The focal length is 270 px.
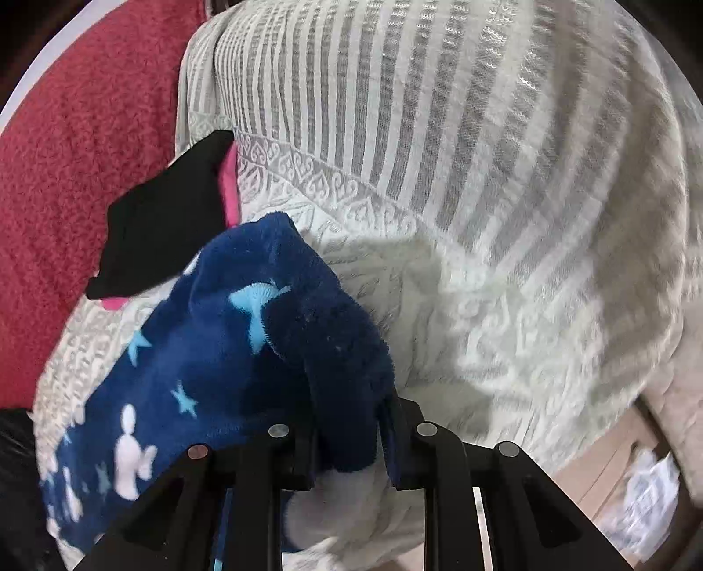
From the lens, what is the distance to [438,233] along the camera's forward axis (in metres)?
0.171

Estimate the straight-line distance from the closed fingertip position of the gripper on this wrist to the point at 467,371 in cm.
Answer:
5.7

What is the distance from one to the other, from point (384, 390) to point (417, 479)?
1.49 inches

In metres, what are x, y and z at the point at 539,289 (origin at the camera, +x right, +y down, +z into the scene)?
(0.102, -0.007, 0.126)

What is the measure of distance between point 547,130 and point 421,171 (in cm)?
8.9

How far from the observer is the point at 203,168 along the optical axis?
0.952 ft

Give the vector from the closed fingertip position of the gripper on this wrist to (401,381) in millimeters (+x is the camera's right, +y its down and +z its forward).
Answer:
(24, 6, 9)

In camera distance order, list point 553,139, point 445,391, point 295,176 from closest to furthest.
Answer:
point 553,139 → point 445,391 → point 295,176

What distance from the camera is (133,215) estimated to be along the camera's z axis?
30.1cm

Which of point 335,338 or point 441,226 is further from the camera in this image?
point 441,226

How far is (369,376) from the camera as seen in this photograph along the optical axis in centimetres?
9.4

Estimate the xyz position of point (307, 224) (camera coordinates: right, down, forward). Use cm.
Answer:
(-4.2, -6.7, 22.9)

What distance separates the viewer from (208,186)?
0.923 ft

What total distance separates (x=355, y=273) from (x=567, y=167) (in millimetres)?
145

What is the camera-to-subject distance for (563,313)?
116 millimetres

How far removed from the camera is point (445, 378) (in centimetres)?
13.2

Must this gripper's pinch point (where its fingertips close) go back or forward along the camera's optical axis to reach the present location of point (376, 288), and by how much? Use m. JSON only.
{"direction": "forward", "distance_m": 0.042}

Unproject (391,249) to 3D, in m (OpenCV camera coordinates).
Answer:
(0.025, -0.036, 0.184)

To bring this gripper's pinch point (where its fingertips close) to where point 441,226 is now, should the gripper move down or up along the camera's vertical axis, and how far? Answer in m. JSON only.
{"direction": "up", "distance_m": 0.086}

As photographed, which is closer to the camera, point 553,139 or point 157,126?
point 553,139

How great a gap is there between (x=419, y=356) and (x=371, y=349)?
0.173 ft

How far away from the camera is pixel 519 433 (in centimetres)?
10.2

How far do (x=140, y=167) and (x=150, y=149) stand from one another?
0.038 m

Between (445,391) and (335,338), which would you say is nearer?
(335,338)

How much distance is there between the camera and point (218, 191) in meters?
0.278

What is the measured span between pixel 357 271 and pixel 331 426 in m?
0.115

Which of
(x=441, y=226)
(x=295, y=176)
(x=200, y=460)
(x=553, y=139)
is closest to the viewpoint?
(x=200, y=460)
